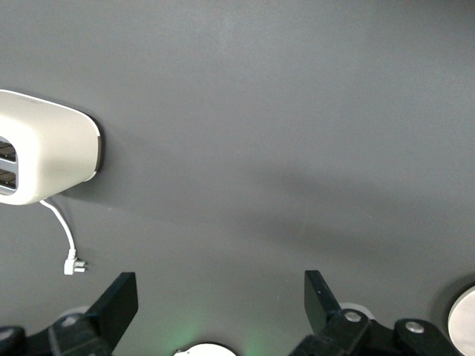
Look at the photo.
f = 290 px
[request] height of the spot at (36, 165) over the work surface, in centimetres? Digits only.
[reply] 15.2
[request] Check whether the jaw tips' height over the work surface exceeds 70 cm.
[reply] No
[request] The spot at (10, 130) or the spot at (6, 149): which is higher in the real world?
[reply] spot at (10, 130)
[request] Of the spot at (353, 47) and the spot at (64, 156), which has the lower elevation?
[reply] spot at (353, 47)
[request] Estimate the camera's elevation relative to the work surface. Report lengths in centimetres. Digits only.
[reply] 50.3
